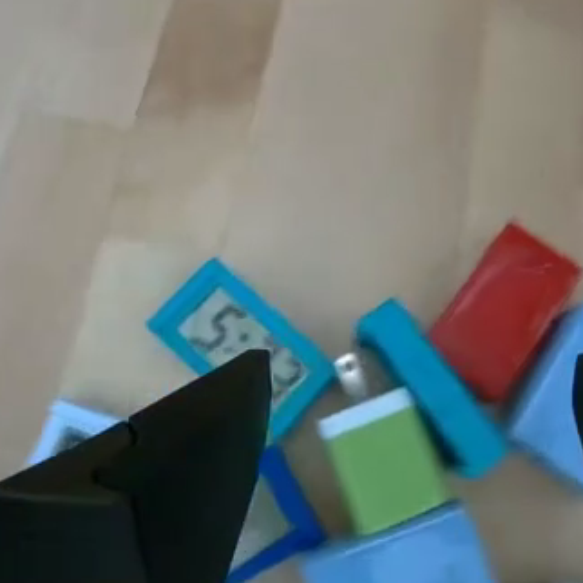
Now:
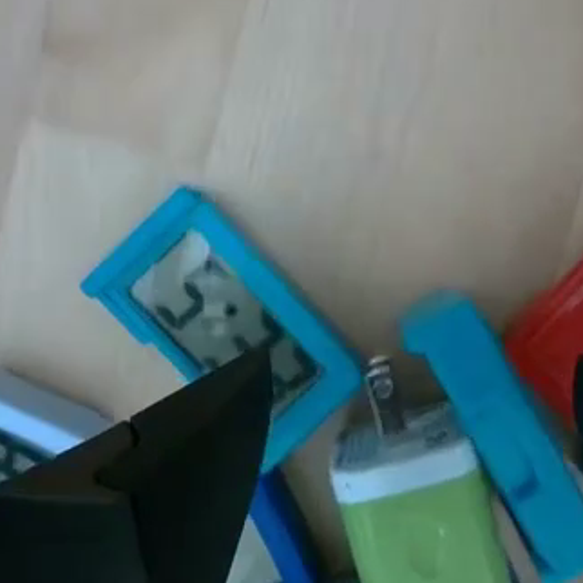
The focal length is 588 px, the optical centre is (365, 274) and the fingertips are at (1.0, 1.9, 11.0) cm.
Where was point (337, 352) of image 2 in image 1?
[316, 358]
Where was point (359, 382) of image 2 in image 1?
[332, 375]
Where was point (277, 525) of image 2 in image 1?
[283, 481]
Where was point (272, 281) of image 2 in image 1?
[270, 316]
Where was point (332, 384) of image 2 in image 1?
[315, 380]
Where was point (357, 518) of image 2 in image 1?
[338, 446]
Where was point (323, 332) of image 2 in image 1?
[306, 346]
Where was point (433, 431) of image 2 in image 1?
[383, 388]
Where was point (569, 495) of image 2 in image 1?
[475, 416]
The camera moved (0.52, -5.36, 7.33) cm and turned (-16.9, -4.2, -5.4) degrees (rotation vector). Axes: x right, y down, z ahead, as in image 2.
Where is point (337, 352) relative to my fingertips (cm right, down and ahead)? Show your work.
Same point in image 1: (316, 358)
Lens distortion: small
Without the rotation = (316, 358) rotated by (16.9, 4.2, 5.4) degrees = (360, 181)
Shift in y = 181 - 352 = -171 px
Pixels from centre = 181 - 274 = -93 px
Depth = (focal length * move down - pixels from centre * move ahead) / shift = (588 * (-5.36) - (-93) * 7.33) / (-171) = (-3151.68 - (-681.69)) / (-171) = -2469.99 / (-171) = 14.4 cm
Right of the camera = (x - centre x) * depth / focal length = (337 - 365) * 14.4 / 588 = -0.7 cm
Down from the camera = (y - centre y) * depth / focal length = (352 - 274) * 14.4 / 588 = 1.9 cm
From the fingertips = (right, down, depth) - fingertips = (-0.7, 1.9, 14.4) - (1.0, 1.9, 11.0) = (-1.7, 0.0, 3.4) cm
Would closing now pinch that exact spot? no
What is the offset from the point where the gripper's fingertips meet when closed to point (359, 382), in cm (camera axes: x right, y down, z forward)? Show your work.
Same point in image 1: (332, 375)
Lens distortion: small
Without the rotation = (332, 375) rotated by (16.9, 4.2, 5.4) degrees = (374, 199)
Shift in y = 199 - 382 = -183 px
Pixels from centre = 199 - 274 = -75 px
Depth = (focal length * move down - pixels from centre * move ahead) / shift = (588 * (-5.36) - (-75) * 7.33) / (-183) = (-3151.68 - (-549.75)) / (-183) = -2601.93 / (-183) = 14.2 cm
Right of the camera = (x - centre x) * depth / focal length = (359 - 365) * 14.2 / 588 = -0.1 cm
Down from the camera = (y - centre y) * depth / focal length = (382 - 274) * 14.2 / 588 = 2.6 cm
From the fingertips = (right, down, depth) - fingertips = (-0.1, 2.6, 14.2) - (1.0, 1.9, 11.0) = (-1.1, 0.7, 3.2) cm
Would closing now pinch that exact spot? no
